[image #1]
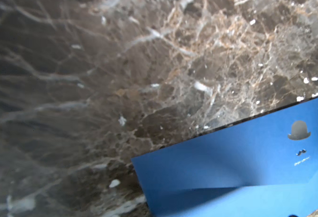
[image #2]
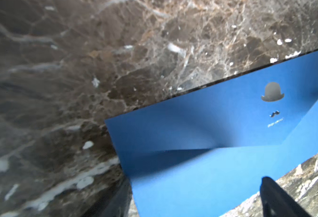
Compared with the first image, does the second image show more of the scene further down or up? down
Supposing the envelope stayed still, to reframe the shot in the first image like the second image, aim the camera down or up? down
